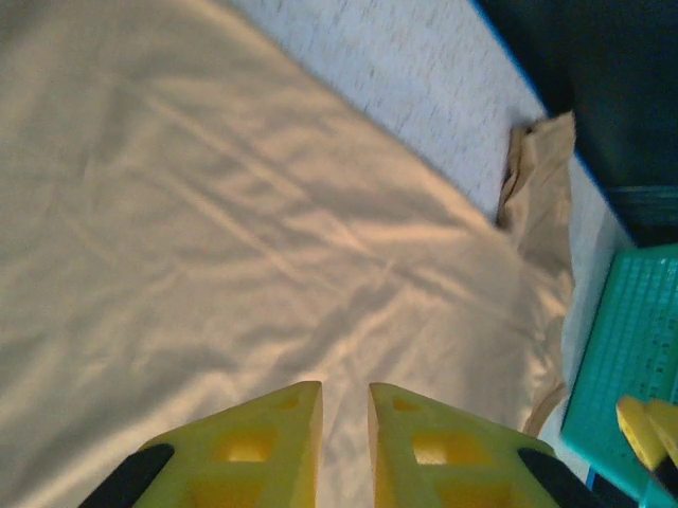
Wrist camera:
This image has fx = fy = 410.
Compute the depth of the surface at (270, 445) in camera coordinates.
7.0 centimetres
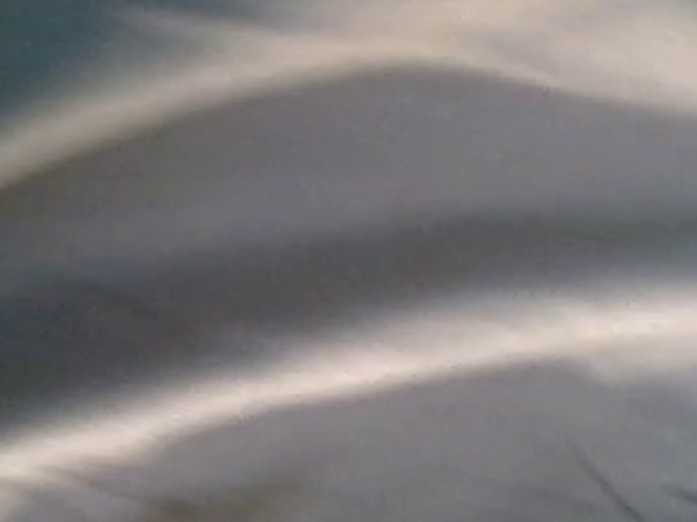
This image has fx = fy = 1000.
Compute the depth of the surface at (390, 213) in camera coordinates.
13.5 centimetres
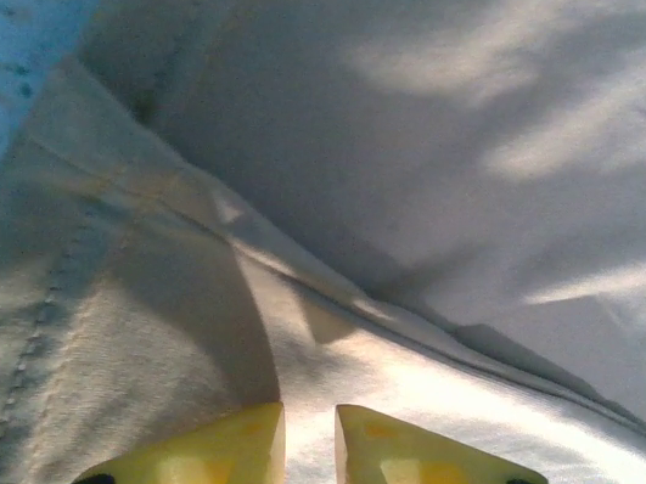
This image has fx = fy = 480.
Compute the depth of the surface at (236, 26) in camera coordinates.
7.0 centimetres
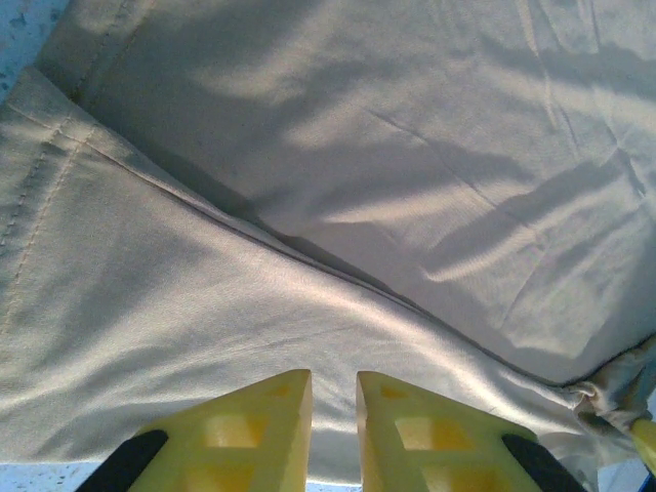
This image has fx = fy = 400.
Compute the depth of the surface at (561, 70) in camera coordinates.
20.0 centimetres
